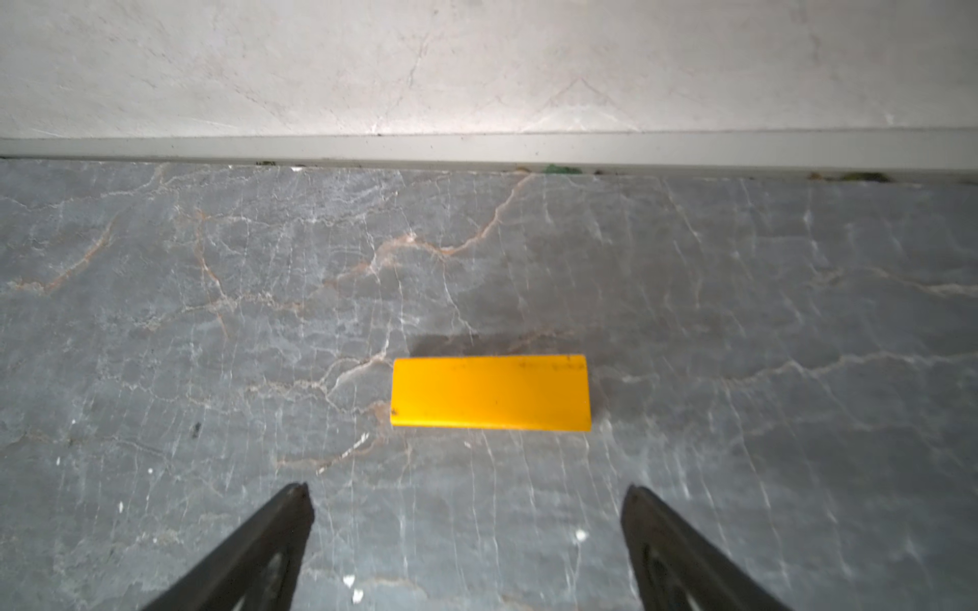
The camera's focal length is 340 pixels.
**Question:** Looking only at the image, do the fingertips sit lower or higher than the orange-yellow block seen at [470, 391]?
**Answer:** Lower

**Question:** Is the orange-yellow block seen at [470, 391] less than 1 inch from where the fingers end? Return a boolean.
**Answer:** False

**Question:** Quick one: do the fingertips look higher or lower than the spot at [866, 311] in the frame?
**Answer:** Lower

